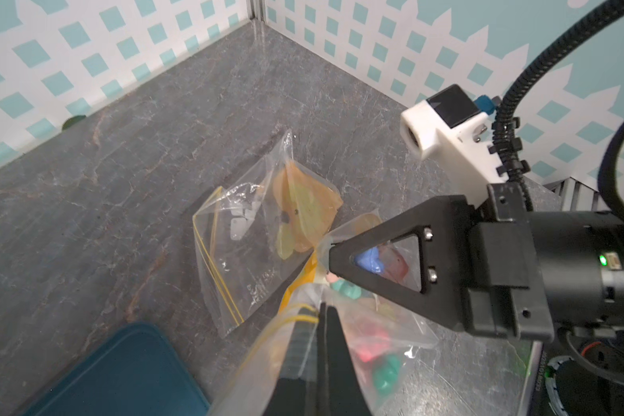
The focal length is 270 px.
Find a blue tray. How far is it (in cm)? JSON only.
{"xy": [133, 379], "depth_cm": 27.4}
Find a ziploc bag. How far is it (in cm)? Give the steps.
Position in the image: (260, 223)
Edges: (214, 191), (292, 271)
Apparent size = √((292 - 214)² + (271 - 191)²) = 112 px
Actual size ≈ 15.2 cm
Distance = focal length · actual size / apparent size = 270 · 15.2 / 112 = 36.6 cm
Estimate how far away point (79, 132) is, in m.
0.426
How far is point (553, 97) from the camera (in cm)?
40.9
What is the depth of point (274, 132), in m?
0.465
